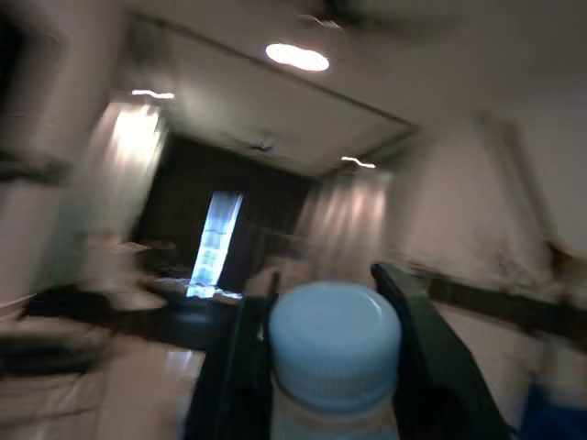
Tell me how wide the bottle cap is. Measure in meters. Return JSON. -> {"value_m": 0.026}
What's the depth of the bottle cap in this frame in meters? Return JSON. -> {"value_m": 0.073}
